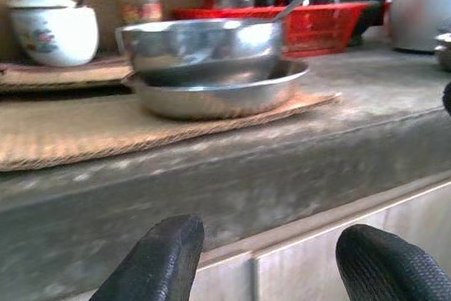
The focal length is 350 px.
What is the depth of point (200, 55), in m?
0.268
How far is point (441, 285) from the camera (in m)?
0.065
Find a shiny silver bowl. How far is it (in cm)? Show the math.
Location: (186, 52)
Endpoints: (128, 55), (280, 49)
Span in pixels = sqrt((280 - 128)^2 + (55 - 49)^2) = 152 px
True span ≈ 12.6 cm
Depth = focal length * true span / span in pixels = 350 * 12.6 / 152 = 29.0 cm
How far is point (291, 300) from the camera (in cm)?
34.7
